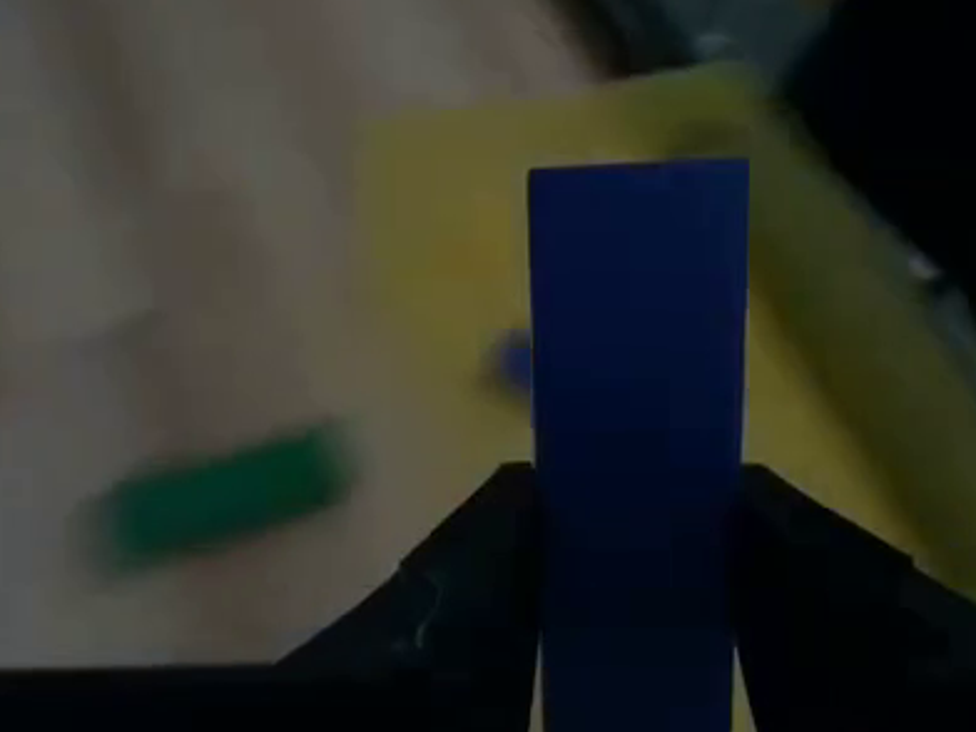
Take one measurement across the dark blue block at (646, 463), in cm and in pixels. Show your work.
Real size ~ 2.3 cm
Opposite edges: (537, 466), (739, 461)
Size in the image = sqrt((739 - 537)**2 + (466 - 461)**2) = 202 px
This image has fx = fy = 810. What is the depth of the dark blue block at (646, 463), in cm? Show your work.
Distance from the camera = focal length * real size / size in the image = 810 * 2.3 / 202 = 9.2 cm
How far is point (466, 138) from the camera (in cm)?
29.8
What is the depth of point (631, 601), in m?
0.10
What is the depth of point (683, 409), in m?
0.09
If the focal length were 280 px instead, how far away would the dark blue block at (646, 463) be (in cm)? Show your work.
Distance from the camera = focal length * real size / size in the image = 280 * 2.3 / 202 = 3.2 cm
